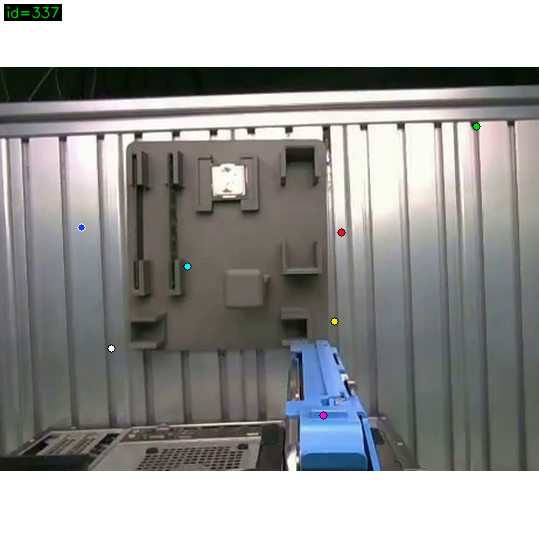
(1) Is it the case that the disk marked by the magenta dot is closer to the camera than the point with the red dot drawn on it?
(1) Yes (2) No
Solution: 1
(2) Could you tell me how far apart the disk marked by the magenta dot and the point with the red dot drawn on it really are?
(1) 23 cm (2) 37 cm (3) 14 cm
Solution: 2
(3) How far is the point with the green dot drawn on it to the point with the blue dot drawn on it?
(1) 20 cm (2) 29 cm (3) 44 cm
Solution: 3
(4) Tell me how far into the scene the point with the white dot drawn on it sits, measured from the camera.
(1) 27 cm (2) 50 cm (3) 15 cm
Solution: 2
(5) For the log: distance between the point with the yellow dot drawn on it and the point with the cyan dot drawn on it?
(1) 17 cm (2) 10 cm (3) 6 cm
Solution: 1
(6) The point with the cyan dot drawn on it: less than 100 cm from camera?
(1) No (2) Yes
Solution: 2
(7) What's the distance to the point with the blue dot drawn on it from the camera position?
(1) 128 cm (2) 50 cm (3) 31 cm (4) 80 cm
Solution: 2
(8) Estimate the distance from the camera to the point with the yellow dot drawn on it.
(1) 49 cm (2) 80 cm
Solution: 1
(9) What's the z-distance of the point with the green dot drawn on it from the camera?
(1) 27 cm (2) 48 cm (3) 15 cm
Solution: 2
